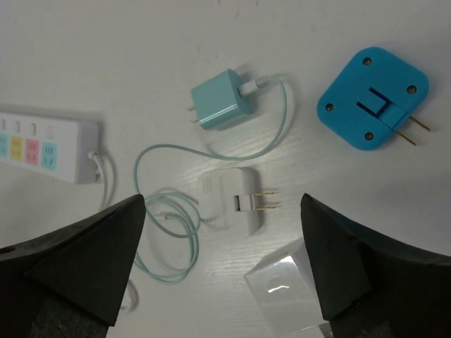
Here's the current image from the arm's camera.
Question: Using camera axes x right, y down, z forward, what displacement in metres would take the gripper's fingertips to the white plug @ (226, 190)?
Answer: [0.001, 0.003, 0.107]

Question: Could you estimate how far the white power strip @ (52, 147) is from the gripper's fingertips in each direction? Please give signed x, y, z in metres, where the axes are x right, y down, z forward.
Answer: [-0.226, -0.044, 0.206]

